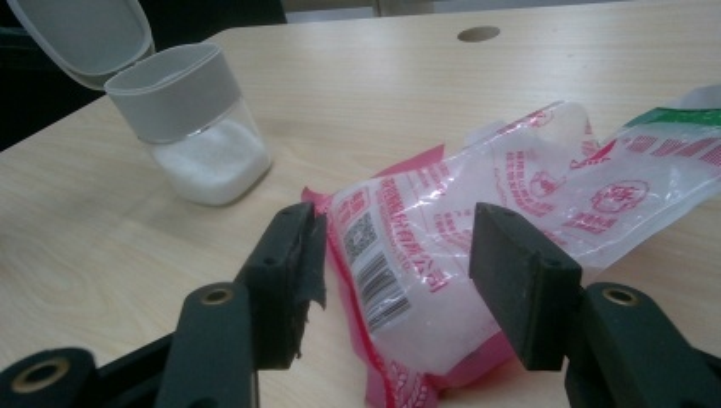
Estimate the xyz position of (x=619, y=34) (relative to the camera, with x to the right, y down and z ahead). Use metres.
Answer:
(0.251, -0.163, 0.354)

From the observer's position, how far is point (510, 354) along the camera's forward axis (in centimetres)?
15.3

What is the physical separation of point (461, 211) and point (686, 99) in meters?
0.12

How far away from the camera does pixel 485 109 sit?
31.3 centimetres

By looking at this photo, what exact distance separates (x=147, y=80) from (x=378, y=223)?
0.23 metres

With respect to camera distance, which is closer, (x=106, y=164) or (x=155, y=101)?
(x=155, y=101)

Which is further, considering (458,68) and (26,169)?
(26,169)

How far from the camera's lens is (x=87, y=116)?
0.55 meters

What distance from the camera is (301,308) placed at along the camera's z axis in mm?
80

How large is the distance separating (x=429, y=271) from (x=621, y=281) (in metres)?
0.10

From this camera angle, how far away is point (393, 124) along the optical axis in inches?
12.97

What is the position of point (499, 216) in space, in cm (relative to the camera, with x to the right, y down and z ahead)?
(3.5, 0.3, 9.2)

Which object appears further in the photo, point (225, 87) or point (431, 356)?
point (225, 87)

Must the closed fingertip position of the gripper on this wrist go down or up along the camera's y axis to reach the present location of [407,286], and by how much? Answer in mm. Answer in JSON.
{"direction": "down", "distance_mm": 27}

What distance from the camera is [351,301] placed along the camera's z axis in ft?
0.59

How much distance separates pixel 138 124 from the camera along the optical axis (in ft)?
0.83

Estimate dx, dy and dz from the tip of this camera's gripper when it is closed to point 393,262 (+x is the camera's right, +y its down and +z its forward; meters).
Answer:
(0.005, 0.018, 0.042)

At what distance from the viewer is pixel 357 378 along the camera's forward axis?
17.4 cm

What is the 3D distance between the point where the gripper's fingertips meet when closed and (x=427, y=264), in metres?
0.04

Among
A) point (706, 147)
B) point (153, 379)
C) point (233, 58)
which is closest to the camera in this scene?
point (153, 379)

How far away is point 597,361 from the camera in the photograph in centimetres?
6.0

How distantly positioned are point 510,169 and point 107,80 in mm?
285

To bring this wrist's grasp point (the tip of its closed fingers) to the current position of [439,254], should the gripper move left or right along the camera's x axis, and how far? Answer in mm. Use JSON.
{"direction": "right", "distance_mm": 23}

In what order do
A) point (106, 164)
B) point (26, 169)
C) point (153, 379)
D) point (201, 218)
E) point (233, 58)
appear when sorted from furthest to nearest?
point (233, 58) → point (26, 169) → point (106, 164) → point (201, 218) → point (153, 379)

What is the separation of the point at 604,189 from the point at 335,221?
12.9cm

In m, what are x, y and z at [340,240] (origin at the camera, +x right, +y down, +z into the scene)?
(-0.010, 0.020, 0.197)

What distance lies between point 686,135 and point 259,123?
0.35 m
